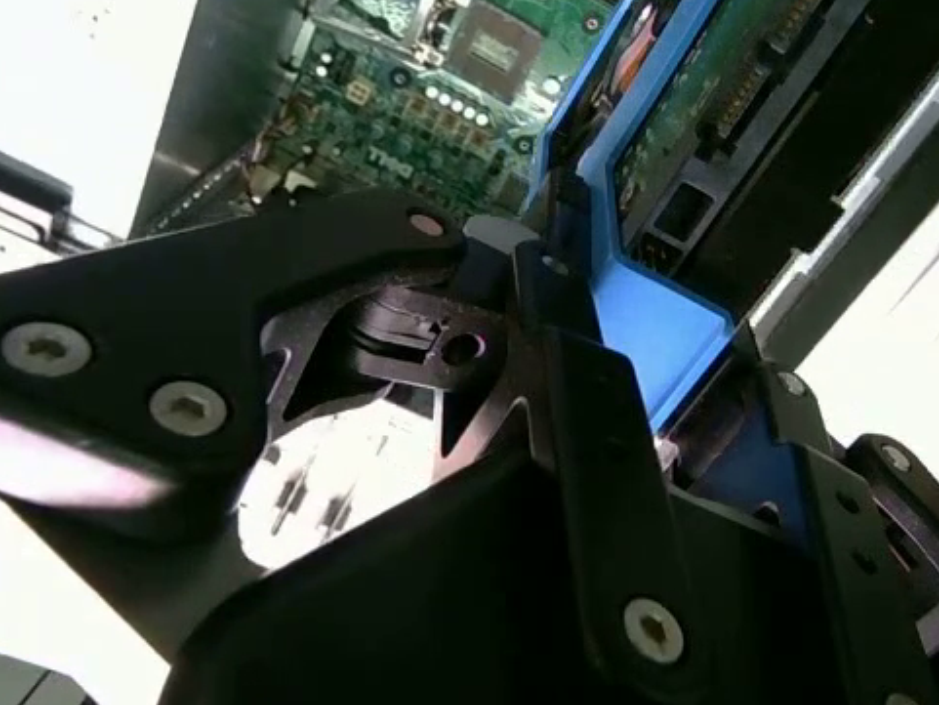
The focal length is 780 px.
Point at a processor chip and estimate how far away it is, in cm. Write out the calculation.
Pixel: (494, 47)
Endpoints: (458, 31), (530, 71)
Apparent size = √((530 − 458)² + (71 − 31)²) = 82 px
True size ≈ 4.2 cm
Distance from the camera = focal length × true size / apparent size = 780 × 4.2 / 82 = 40.0 cm
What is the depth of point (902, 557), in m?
0.113
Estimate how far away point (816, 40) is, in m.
0.120
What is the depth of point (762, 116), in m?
0.127
